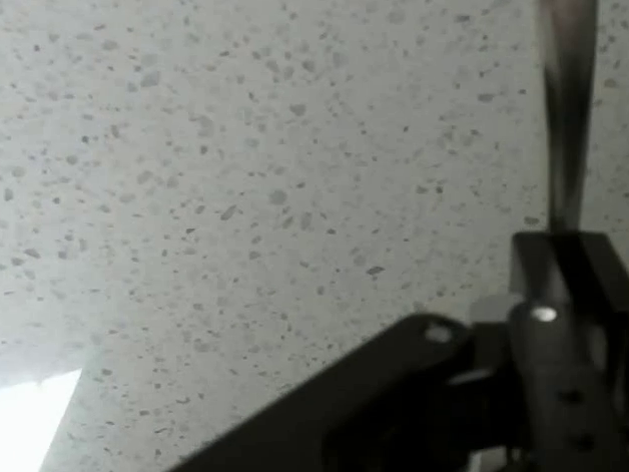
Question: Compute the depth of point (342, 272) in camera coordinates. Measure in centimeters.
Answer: About 25.9 centimeters from the camera.

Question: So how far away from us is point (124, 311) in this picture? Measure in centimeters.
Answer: Its depth is about 27.1 centimeters.

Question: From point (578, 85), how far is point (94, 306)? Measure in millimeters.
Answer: Around 186 millimeters.

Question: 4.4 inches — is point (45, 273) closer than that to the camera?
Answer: no

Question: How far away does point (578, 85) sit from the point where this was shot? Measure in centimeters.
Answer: It's about 15.1 centimeters away.

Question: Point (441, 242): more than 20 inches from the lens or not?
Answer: no

